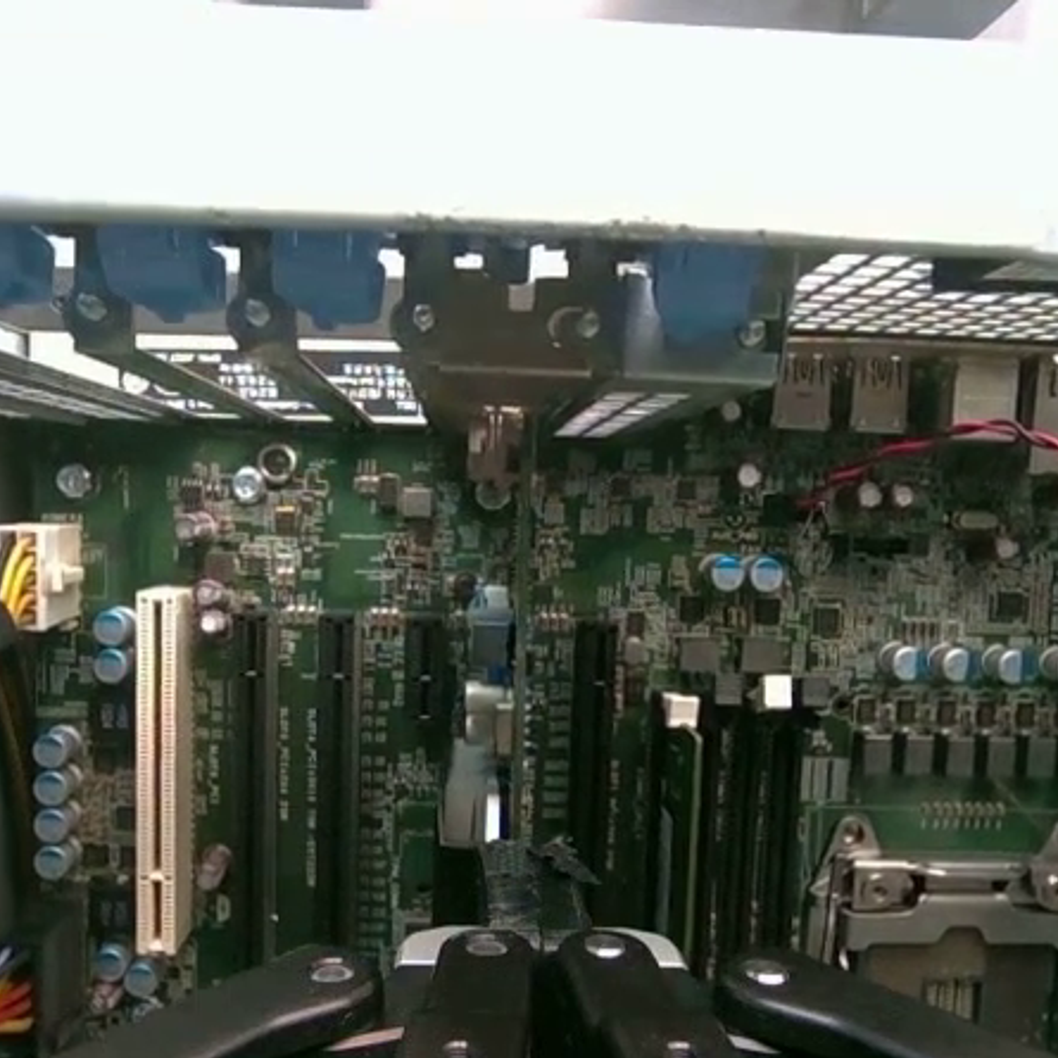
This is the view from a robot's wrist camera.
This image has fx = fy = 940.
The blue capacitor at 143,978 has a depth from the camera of 22.6 centimetres.
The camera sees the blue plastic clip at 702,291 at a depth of 10.5 centimetres.
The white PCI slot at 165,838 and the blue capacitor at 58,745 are 3.5 centimetres apart.
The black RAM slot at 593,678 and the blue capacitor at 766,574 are 4.8 centimetres apart.
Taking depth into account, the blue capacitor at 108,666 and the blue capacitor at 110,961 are 7.3 centimetres apart.
